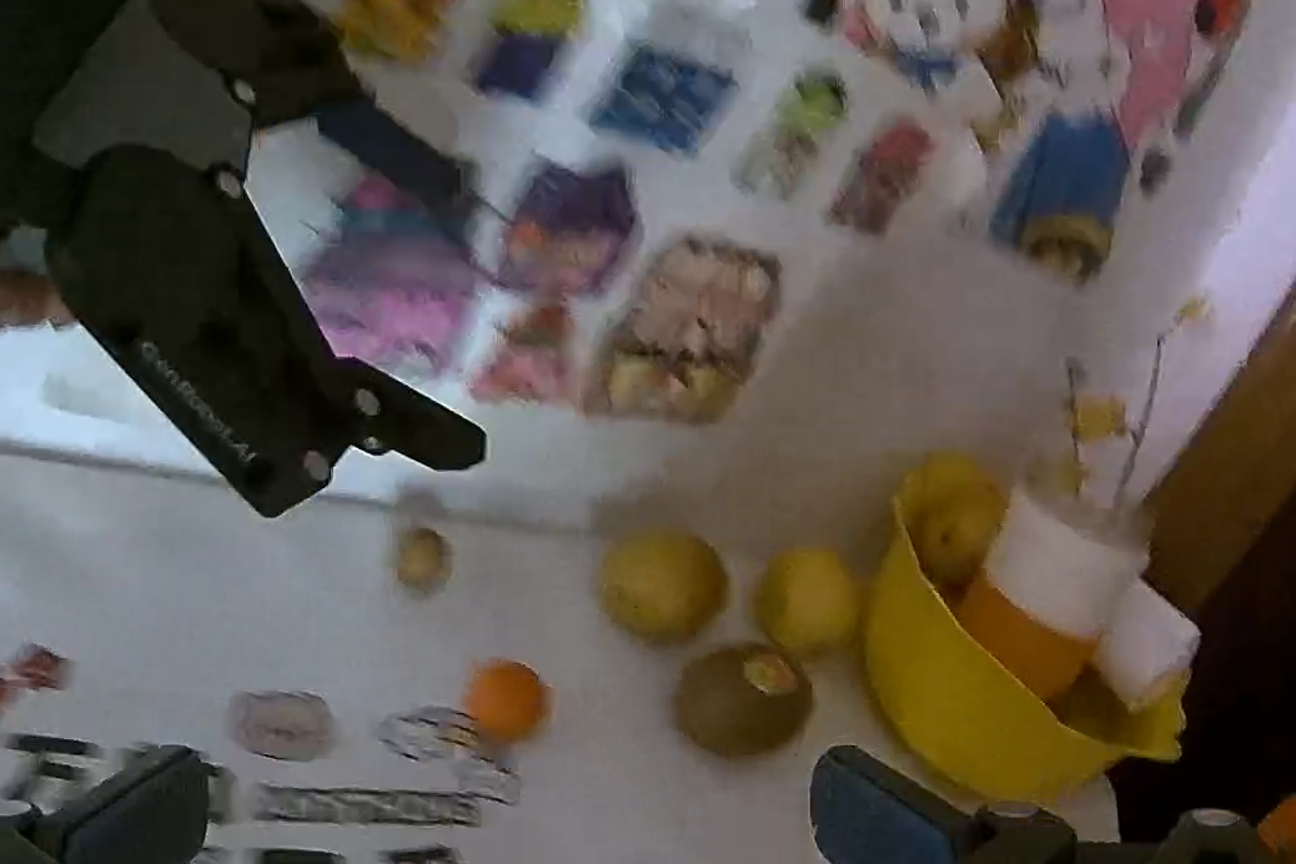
### With the origin at the brown kiwi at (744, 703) and x increasing to the left in the image, is the small orange at (508, 703)'s x coordinate positive or negative?
positive

### To close the gap between the small orange at (508, 703) and the brown kiwi by moving only the brown kiwi, which way should the arm slide it in the image, right or left?
left

